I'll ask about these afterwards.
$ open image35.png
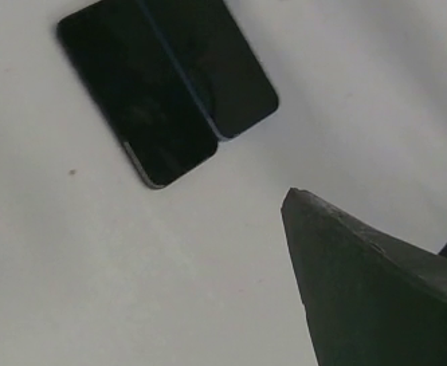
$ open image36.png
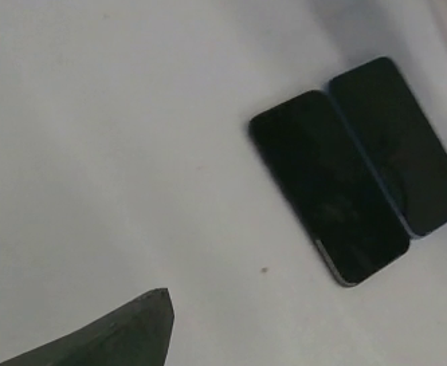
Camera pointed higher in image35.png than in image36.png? no
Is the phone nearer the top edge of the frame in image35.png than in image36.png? yes
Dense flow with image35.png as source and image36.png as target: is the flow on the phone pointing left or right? right
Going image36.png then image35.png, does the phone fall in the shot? no
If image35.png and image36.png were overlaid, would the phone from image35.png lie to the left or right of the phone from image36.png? left
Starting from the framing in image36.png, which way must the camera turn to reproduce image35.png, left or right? right
